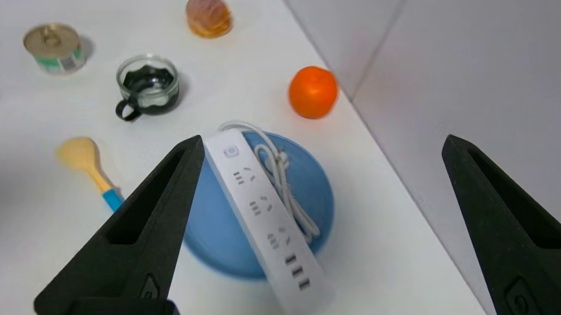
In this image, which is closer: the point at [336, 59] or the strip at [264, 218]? The strip at [264, 218]
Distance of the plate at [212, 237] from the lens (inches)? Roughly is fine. About 16 inches
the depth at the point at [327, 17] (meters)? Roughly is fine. About 0.56 meters
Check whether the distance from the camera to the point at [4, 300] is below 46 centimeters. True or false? True
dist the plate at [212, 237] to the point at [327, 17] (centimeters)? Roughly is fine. About 41 centimeters
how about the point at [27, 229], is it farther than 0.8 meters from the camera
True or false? False
